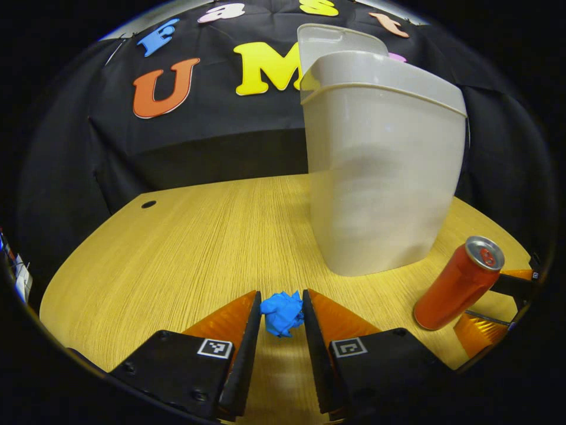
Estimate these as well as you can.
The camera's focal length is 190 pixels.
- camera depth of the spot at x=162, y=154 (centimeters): 53.5
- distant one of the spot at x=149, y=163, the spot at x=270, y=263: spot at x=149, y=163
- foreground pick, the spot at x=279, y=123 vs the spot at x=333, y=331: spot at x=333, y=331
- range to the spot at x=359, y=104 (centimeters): 11.5
